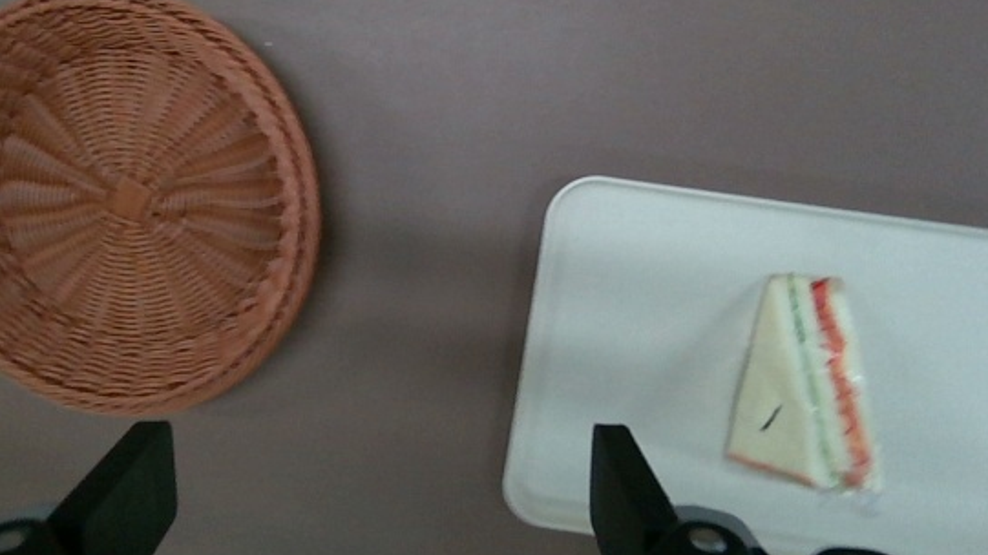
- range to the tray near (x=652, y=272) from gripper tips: 379 millimetres.
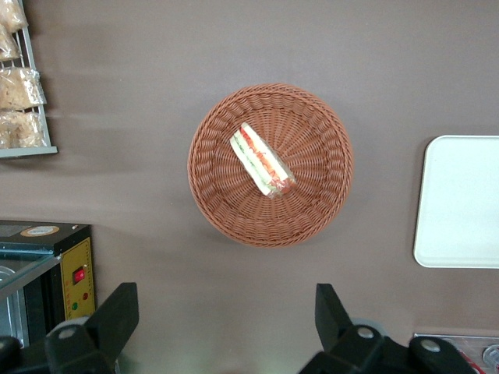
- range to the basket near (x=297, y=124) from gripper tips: 446 millimetres.
